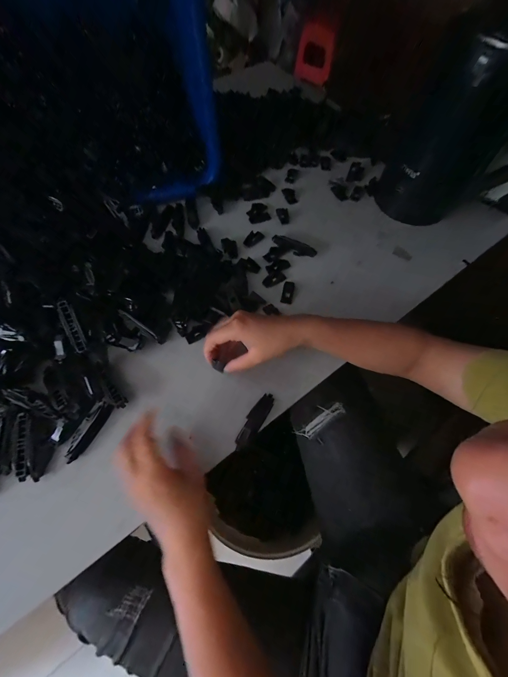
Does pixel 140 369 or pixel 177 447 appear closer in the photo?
pixel 177 447

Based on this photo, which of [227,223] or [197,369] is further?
[227,223]

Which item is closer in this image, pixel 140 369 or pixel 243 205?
pixel 140 369

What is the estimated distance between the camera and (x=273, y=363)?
39.3 cm

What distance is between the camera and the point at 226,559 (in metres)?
0.446

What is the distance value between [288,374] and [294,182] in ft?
1.358

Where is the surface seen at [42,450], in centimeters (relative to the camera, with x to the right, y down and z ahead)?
(-26.4, 14.0, 34.0)

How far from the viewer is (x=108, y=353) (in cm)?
37.5

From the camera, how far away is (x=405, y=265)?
493 mm

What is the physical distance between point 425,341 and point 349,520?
0.935 ft

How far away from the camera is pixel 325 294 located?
46.3 cm

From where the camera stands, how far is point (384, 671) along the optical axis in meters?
0.263

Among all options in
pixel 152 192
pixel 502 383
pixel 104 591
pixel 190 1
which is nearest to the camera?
pixel 502 383

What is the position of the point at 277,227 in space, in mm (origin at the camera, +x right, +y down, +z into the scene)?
(44, -207, 506)

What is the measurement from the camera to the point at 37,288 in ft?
1.302

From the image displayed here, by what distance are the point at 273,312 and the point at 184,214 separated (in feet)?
0.891

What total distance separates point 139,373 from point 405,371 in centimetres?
36.7

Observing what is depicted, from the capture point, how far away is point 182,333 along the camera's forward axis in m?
0.415

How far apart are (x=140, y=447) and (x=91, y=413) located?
4.88 inches

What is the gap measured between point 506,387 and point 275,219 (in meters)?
0.428

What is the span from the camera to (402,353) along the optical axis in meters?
0.352

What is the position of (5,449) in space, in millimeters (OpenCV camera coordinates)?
(-305, 137, 334)

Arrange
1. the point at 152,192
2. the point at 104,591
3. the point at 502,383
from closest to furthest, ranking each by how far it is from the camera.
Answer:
1. the point at 502,383
2. the point at 104,591
3. the point at 152,192
